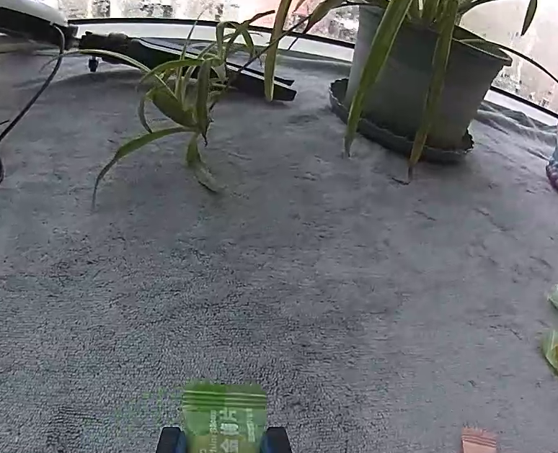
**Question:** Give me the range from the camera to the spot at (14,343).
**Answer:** 6.6 inches

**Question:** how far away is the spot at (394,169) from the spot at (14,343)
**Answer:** 12.0 inches

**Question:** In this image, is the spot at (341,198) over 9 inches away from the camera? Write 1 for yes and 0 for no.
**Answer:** 1

